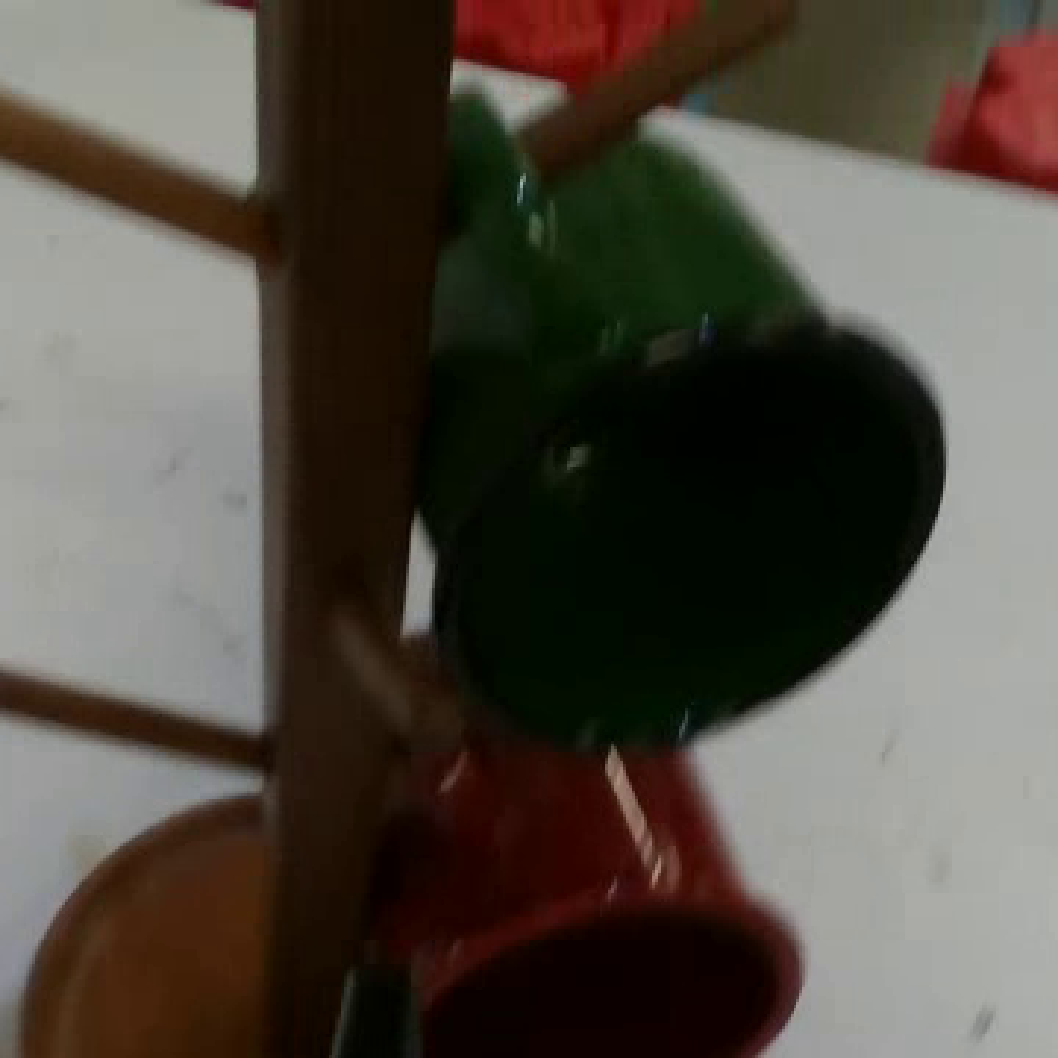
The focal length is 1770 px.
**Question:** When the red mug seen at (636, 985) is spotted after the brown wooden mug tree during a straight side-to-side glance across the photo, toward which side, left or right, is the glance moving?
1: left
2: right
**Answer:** 2

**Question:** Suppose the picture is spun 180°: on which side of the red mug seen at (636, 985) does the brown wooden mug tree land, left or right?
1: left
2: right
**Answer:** 2

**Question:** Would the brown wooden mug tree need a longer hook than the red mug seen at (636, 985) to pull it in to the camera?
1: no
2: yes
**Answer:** 1

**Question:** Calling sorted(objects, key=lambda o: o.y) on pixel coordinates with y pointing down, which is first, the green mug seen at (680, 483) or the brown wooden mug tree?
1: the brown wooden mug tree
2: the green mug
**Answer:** 1

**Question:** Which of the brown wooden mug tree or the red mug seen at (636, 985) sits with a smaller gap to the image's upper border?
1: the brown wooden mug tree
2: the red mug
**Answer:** 1

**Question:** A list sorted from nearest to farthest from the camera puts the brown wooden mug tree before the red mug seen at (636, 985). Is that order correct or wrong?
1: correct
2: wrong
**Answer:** 1

